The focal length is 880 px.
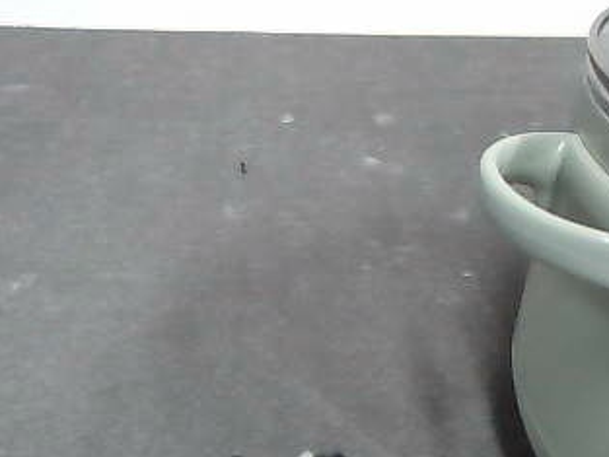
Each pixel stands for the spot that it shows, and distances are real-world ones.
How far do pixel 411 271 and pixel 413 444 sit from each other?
0.401 ft

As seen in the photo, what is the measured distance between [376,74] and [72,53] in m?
0.235

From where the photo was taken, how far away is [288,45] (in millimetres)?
734

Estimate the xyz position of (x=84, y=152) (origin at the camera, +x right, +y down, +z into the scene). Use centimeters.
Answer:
(-13.1, -4.5, 53.8)

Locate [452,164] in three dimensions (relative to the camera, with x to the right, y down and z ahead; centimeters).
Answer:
(8.9, -3.8, 53.4)

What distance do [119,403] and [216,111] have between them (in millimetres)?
306

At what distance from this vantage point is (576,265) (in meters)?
0.197

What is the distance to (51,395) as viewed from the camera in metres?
0.335

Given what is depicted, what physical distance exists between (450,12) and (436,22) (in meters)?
0.014

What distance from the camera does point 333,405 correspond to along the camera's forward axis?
334mm

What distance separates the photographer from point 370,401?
13.25 inches

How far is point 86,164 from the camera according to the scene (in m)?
0.521

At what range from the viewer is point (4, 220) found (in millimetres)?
460

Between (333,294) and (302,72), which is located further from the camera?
(302,72)

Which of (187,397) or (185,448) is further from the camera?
(187,397)

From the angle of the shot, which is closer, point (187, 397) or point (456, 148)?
point (187, 397)

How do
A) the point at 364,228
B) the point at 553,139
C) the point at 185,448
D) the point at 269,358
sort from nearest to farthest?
the point at 553,139 → the point at 185,448 → the point at 269,358 → the point at 364,228

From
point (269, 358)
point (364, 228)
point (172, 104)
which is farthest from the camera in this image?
point (172, 104)

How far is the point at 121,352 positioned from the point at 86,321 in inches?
1.15

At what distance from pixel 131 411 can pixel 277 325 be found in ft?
0.259

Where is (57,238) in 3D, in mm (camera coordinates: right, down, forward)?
(-123, 5, 444)

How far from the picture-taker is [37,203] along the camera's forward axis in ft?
1.564

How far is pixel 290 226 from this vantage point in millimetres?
460
